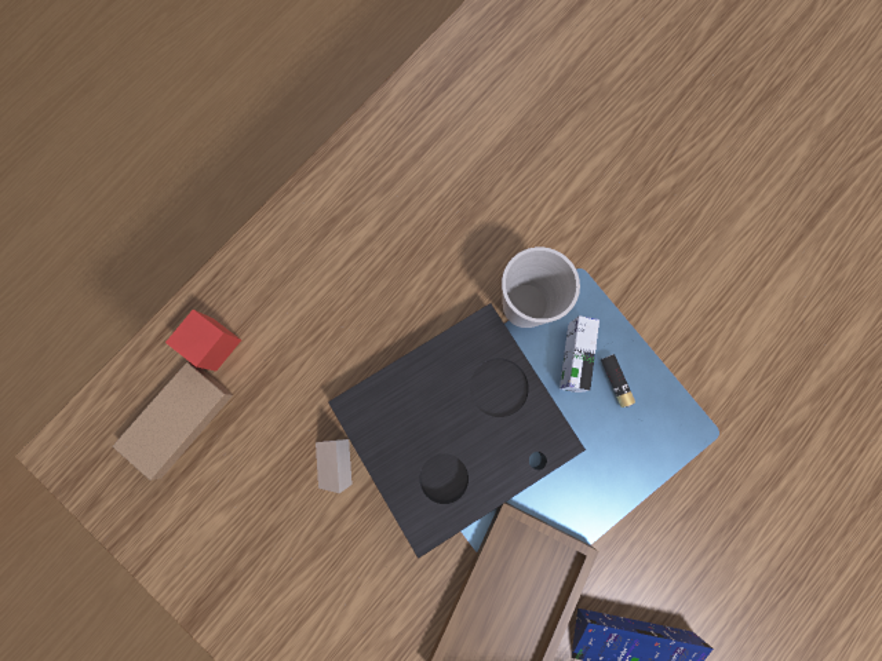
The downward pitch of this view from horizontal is 80°.
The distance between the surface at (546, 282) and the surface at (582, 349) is 7.3 cm.
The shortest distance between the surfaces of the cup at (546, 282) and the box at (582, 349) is 1.8 cm.
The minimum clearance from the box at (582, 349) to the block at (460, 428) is 1.6 cm.
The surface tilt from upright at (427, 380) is 90°.
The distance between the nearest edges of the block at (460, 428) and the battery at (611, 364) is 5.5 cm.
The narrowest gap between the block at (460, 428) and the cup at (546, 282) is 0.7 cm.
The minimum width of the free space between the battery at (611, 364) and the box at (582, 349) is 1.5 cm.
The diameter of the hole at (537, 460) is 1.6 cm.
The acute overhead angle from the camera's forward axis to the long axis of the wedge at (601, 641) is 79°.
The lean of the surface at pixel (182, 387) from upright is 90°.
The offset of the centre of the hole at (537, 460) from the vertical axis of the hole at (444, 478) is 8.6 cm.
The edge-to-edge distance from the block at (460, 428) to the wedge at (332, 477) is 0.5 cm.
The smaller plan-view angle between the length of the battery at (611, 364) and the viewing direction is 21°.
